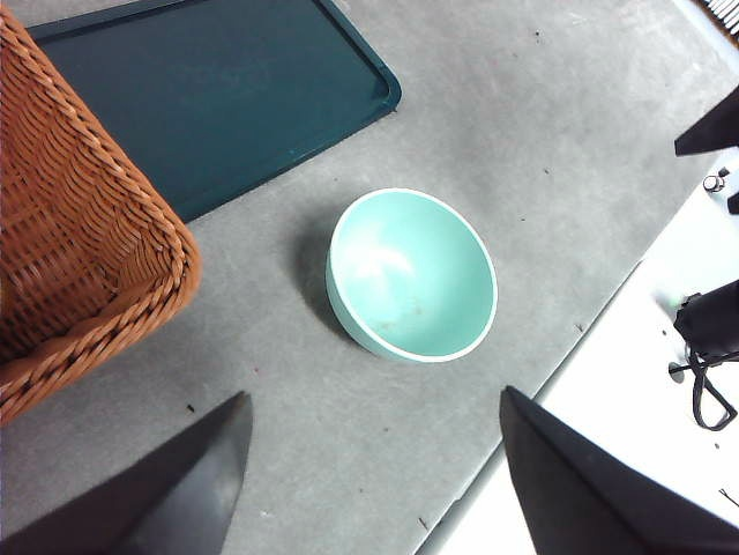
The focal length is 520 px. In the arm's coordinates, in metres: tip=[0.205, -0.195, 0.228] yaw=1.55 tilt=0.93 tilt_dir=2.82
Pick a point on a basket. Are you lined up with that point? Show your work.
Basket: pixel (101, 260)
Where the gripper would land, going straight down: (246, 504)
Gap right in the image ≈ -0.100 m
Gap up in the image ≈ 0.121 m
Image right, in the arm's axes = (cos(yaw), sin(yaw)) = (cos(1.55), sin(1.55)) = (0.021, 1.000)
Image up, in the arm's axes = (-sin(yaw), cos(yaw)) = (-1.000, 0.021)
Move = gap right × image right + gap up × image up = -0.100 × (0.021, 1.000) + 0.121 × (-1.000, 0.021) = (-0.123, -0.097) m
New position = tip + move = (0.205, -0.195) + (-0.123, -0.097) = (0.082, -0.292) m
Length of the move = √((-0.123)² + (-0.097)²) = 0.157 m
Lined up (within 0.02 m)? 0.157 ≥ 0.02, so no
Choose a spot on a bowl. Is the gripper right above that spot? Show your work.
Bowl: pixel (411, 288)
Where the gripper would land, going straight down: (246, 504)
Gap right in the image ≈ 0.103 m
Gap up in the image ≈ 0.152 m
Image right, in the arm's axes = (cos(yaw), sin(yaw)) = (cos(1.55), sin(1.55)) = (0.021, 1.000)
Image up, in the arm's axes = (-sin(yaw), cos(yaw)) = (-1.000, 0.021)
Move = gap right × image right + gap up × image up = 0.103 × (0.021, 1.000) + 0.152 × (-1.000, 0.021) = (-0.150, 0.106) m
New position = tip + move = (0.205, -0.195) + (-0.150, 0.106) = (0.055, -0.089) m
Length of the move = √((-0.150)² + 0.106²) = 0.184 m
Lined up (within 0.02 m)? 0.184 ≥ 0.02, so no
